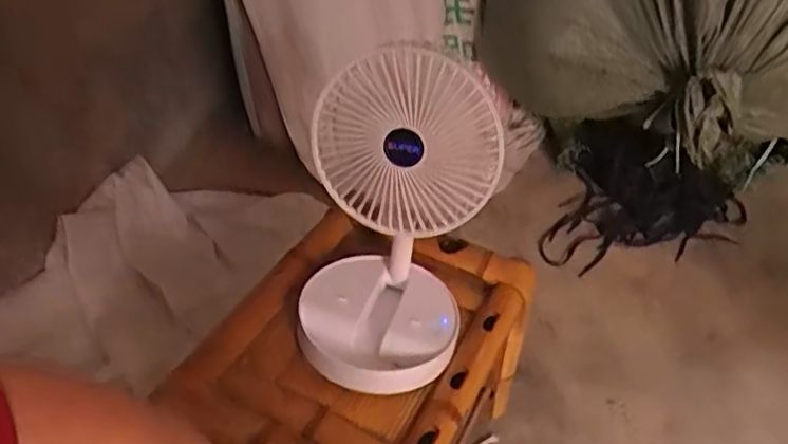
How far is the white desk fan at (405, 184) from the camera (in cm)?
59.6
